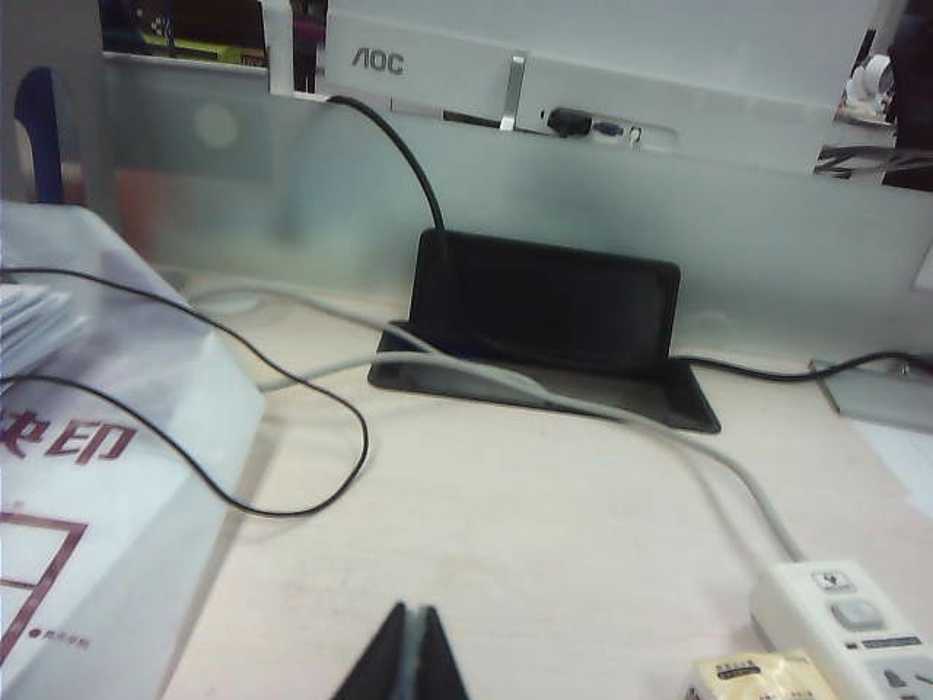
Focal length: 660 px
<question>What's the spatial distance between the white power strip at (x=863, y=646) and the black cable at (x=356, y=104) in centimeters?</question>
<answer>~47.9 cm</answer>
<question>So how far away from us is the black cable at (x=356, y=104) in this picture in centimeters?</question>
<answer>~52.5 cm</answer>
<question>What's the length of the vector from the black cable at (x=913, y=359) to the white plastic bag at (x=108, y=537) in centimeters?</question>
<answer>~64.8 cm</answer>
